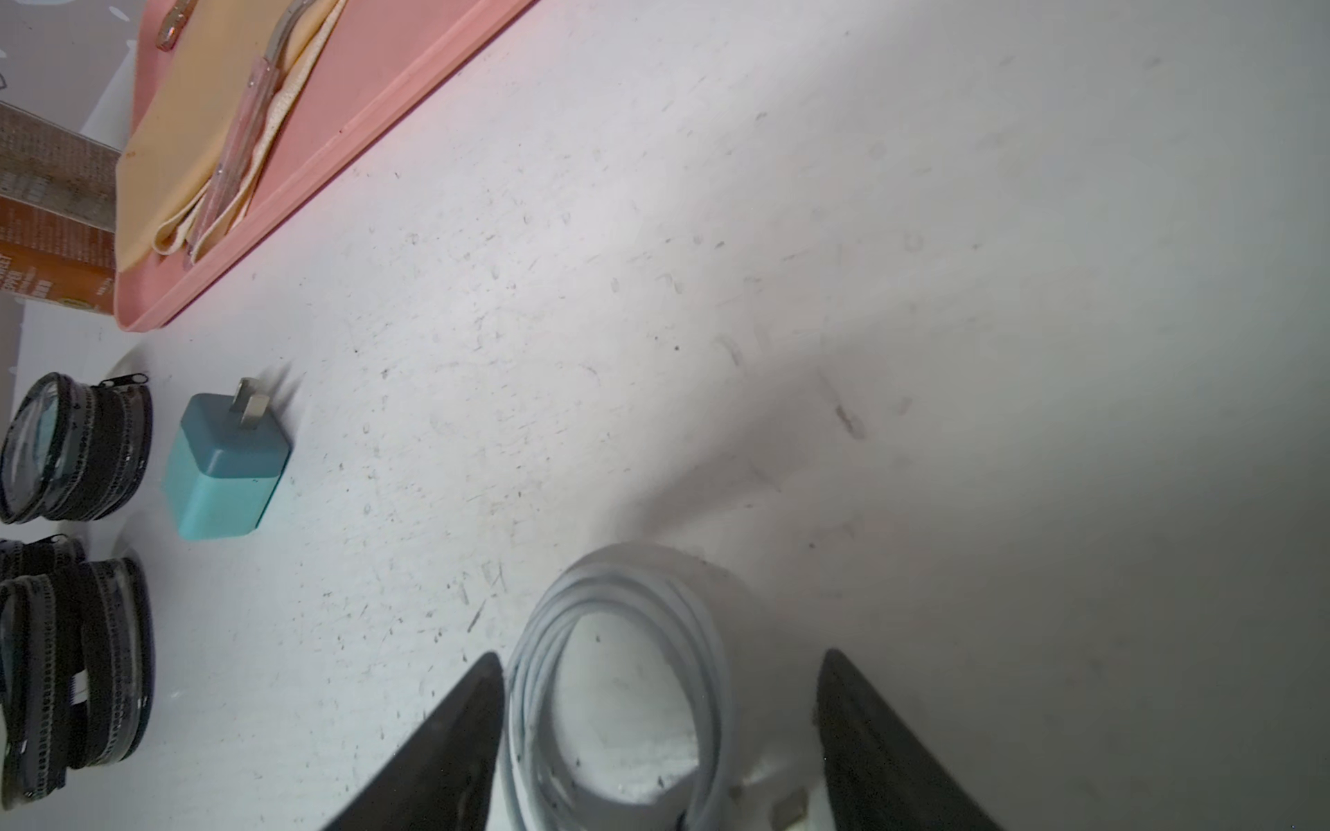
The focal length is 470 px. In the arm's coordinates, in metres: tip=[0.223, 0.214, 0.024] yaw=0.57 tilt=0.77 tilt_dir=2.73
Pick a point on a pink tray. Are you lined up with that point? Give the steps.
Pink tray: at (390, 53)
Going straight down, the gripper lands at: (699, 650)
Offset right in the image ≈ -0.142 m
Offset up in the image ≈ 0.209 m
Image right, in the arm's axes = (cos(yaw), sin(yaw)) = (cos(0.57), sin(0.57)) = (0.842, 0.540)
Image up, in the arm's axes = (-sin(yaw), cos(yaw)) = (-0.540, 0.842)
Move = offset right · image right + offset up · image up = -0.142 · (0.842, 0.540) + 0.209 · (-0.540, 0.842) = (-0.232, 0.099) m
Target = tip + move = (0.223, 0.214) + (-0.232, 0.099) = (-0.009, 0.313) m
Length of the move = √((-0.232)² + 0.099²) = 0.252 m
Lined up (within 0.02 m)? 0.252 ≥ 0.02, so no
